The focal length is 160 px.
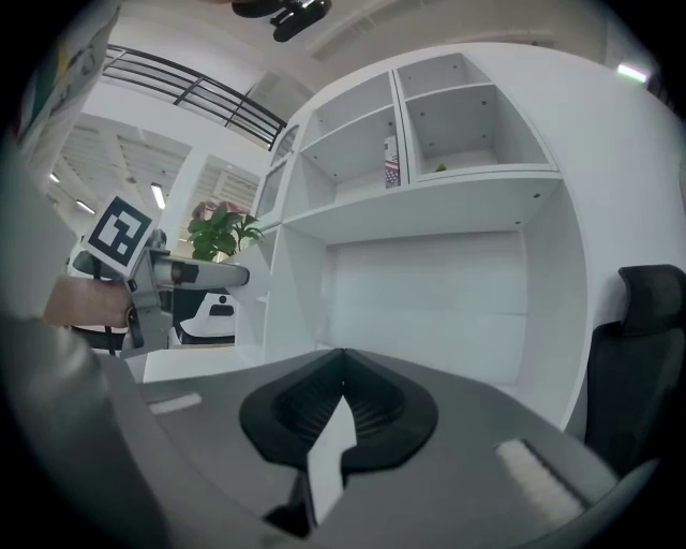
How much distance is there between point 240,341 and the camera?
2.025ft

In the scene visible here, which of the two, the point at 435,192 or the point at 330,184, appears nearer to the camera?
the point at 435,192

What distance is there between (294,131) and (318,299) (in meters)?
0.825

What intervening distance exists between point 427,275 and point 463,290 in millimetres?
119

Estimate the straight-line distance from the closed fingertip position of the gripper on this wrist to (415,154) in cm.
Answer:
38.9

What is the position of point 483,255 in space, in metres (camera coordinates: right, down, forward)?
(0.403, -0.046, 0.383)

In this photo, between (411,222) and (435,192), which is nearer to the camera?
(435,192)

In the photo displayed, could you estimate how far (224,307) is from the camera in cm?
94.1

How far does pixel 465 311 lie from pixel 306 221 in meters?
0.540

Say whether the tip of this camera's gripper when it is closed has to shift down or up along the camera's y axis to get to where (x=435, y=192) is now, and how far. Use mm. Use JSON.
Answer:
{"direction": "up", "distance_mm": 204}

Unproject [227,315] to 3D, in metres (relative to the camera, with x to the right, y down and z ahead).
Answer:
(-0.807, 0.306, 0.955)

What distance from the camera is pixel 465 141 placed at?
369 millimetres

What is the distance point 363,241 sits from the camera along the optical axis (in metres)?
0.647

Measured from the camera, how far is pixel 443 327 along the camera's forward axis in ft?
1.383

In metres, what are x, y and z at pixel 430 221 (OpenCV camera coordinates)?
(0.224, -0.131, 0.386)

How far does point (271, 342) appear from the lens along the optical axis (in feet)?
1.536

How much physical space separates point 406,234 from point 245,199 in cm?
280.0

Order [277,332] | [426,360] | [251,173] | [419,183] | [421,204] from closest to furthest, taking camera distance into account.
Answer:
[419,183], [421,204], [426,360], [277,332], [251,173]

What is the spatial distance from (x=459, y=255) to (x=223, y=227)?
1.831ft

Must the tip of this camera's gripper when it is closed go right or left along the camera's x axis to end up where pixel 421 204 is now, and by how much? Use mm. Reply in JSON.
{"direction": "right", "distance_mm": 172}

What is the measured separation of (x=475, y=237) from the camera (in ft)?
1.324

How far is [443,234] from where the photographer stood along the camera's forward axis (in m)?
0.465

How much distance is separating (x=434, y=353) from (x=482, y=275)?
269mm

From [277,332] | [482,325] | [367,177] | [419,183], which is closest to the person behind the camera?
[419,183]

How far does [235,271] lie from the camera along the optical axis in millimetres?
172

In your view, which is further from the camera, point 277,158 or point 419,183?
point 277,158

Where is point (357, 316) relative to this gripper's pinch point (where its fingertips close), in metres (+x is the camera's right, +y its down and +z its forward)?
(0.055, 0.121, 0.500)
